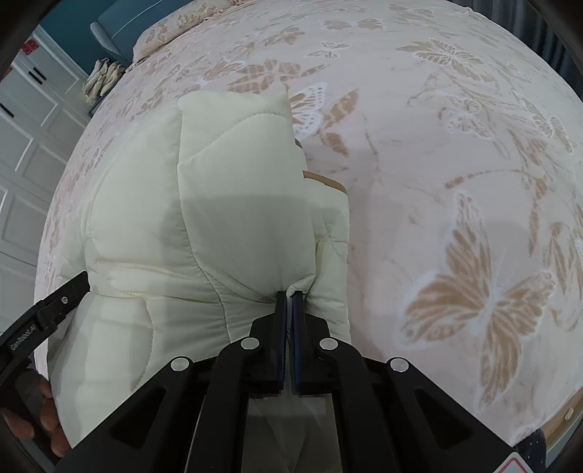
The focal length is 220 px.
Of the point at <188, 86> and the point at <273, 86>, the one nearer the lens is the point at <273, 86>.
Of the point at <211, 74> and the point at <189, 346>, the one nearer the lens is the point at <189, 346>.
Of the point at <308, 387> and the point at <335, 188>, the one nearer the lens is the point at <308, 387>.
Judging by eye, the point at <165, 153> is 9.2cm from the camera.
The straight-line distance between the point at <211, 74> and the point at <335, 188> is 34.0cm.
The direct distance between the point at <188, 86> and the point at <308, 387> works out to 43.9cm.
